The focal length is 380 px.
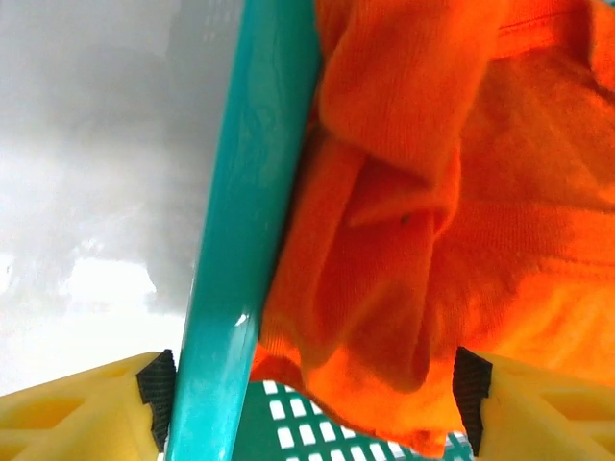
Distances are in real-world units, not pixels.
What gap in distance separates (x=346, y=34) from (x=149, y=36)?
9.9 centimetres

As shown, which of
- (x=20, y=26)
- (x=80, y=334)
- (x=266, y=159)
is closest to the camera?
(x=266, y=159)

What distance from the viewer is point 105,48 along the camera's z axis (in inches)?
5.60

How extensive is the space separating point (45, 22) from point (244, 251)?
0.390ft

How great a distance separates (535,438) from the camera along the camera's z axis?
0.063 m

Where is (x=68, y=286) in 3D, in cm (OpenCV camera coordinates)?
(-10.6, 2.5, 16.6)

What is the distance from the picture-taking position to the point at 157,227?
0.566 ft

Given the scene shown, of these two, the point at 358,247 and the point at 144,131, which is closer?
the point at 358,247

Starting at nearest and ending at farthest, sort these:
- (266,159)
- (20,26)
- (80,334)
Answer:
(266,159) → (20,26) → (80,334)

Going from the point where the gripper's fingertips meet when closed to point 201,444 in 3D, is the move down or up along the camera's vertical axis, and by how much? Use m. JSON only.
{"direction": "down", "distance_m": 0.020}

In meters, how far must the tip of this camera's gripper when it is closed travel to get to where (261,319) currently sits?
0.018

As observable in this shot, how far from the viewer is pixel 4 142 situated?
14.0 centimetres

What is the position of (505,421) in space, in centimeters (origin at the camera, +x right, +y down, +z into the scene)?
(3.8, 3.7, 7.3)

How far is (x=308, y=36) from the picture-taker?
0.279ft

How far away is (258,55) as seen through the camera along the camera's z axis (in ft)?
0.271

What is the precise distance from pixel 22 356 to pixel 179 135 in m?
0.122

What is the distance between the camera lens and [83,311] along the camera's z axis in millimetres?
172

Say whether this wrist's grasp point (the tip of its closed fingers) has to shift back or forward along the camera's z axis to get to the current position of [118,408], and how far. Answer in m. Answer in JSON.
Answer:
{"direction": "back", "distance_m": 0.023}

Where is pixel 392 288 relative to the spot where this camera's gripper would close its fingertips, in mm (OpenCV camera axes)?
(21, -20, 5)

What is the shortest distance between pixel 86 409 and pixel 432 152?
9.0 centimetres

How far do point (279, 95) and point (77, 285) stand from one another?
0.138 meters

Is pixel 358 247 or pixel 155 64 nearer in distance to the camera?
pixel 358 247

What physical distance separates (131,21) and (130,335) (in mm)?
140

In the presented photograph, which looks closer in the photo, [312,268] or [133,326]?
[312,268]

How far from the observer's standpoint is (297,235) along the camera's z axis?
96 mm

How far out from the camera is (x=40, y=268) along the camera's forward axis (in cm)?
15.9

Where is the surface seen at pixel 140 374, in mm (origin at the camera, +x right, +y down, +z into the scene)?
(-35, 31, 79)
